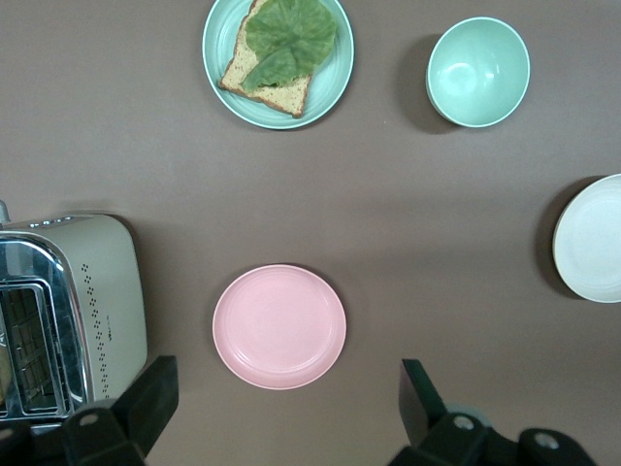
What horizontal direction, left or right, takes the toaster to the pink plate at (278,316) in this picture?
right

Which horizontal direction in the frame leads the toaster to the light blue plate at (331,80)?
right

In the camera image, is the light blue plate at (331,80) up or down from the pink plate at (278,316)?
up

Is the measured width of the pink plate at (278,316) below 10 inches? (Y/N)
Y

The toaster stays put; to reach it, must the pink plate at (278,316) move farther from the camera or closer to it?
closer

